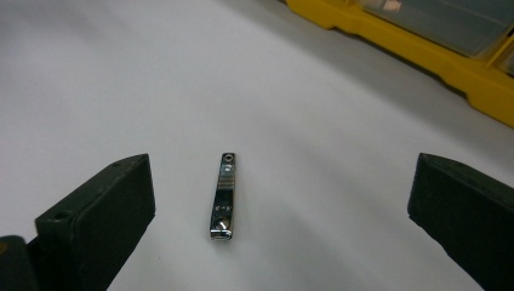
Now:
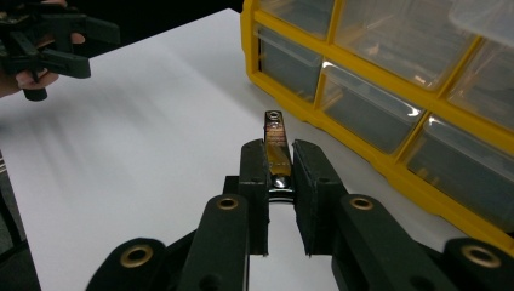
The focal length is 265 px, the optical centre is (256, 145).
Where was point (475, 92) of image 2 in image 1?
out of view
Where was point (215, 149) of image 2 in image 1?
[201, 66]
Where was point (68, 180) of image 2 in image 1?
out of view
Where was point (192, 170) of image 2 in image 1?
[165, 92]
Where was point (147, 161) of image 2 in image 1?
[97, 83]
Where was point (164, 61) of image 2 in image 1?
out of view
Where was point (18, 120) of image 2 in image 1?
out of view
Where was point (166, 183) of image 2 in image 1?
[125, 111]
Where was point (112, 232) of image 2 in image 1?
[31, 183]
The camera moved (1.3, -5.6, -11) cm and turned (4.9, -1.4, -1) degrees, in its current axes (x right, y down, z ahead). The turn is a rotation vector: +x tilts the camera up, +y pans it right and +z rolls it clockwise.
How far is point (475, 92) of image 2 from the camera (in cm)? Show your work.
Match in image 1: out of view, so can't triangulate
Depth ≈ 20.5 cm
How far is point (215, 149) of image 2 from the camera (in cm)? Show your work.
Match in image 1: (201, 66)
Lens distortion: small
Without the rotation = (201, 66) rotated by (-4.9, 1.4, 1) degrees = (210, 90)
Shift in y = 90 - 149 = -59 px
Pixels from centre = 90 - 145 = -55 px
Depth = (focal length × move down - pixels from centre × move ahead) / shift = (265 × (-5.6) - (-55) × (-11)) / (-59) = (-1484 - 605) / (-59) = -2089 / (-59) = 35.4 cm
